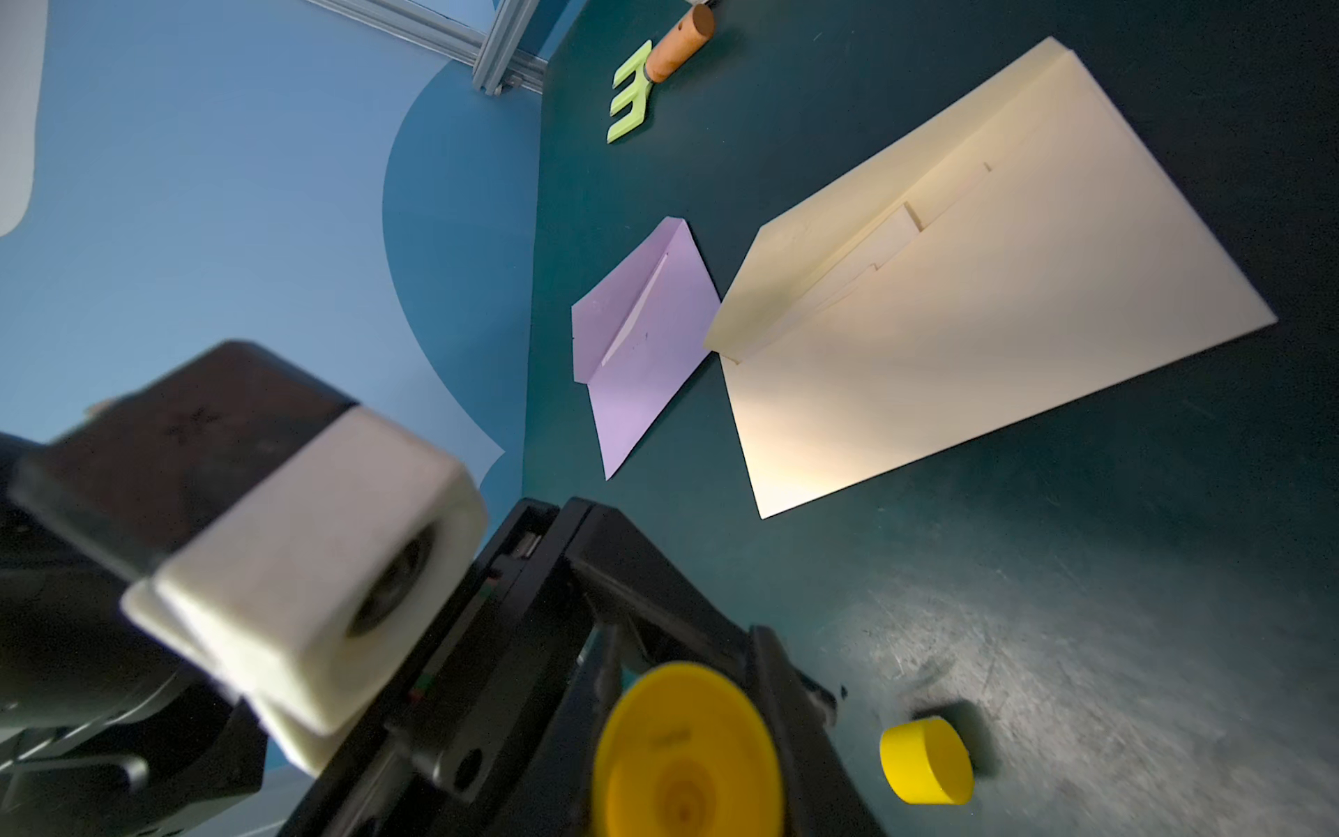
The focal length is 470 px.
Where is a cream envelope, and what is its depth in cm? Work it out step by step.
Position in the image: (978, 326)
Edge pixels: (909, 132), (1020, 420)
Apparent size = √((1020 − 909)² + (420 − 132)²) = 309 px
Actual size ≈ 12.5 cm
Depth = focal length × actual size ÷ apparent size = 470 × 12.5 ÷ 309 = 19.0 cm
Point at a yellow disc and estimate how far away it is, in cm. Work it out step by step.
Position in the image: (687, 755)
Edge pixels: (597, 749), (775, 749)
Apparent size = 775 − 597 = 178 px
Actual size ≈ 2.6 cm
Depth = focal length × actual size ÷ apparent size = 470 × 2.6 ÷ 178 = 6.9 cm
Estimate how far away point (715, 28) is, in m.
0.367
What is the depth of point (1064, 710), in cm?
16.9
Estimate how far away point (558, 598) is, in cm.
13.0
